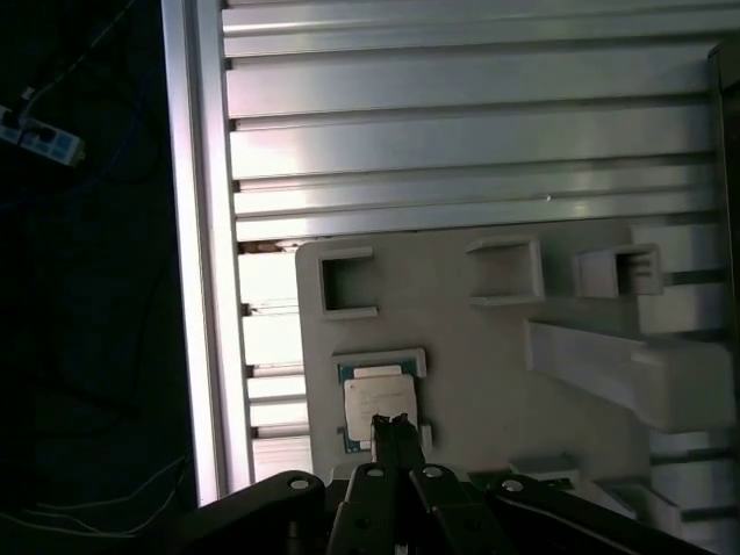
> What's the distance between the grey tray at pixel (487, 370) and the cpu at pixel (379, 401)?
0.073 m
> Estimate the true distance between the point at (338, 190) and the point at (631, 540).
0.247 m
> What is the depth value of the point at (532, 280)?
0.258 m
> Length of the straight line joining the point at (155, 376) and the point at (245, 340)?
0.946 m
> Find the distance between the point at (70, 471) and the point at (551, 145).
1.309 m
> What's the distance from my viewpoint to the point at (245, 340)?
0.296 m
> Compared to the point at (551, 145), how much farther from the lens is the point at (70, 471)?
0.809 m
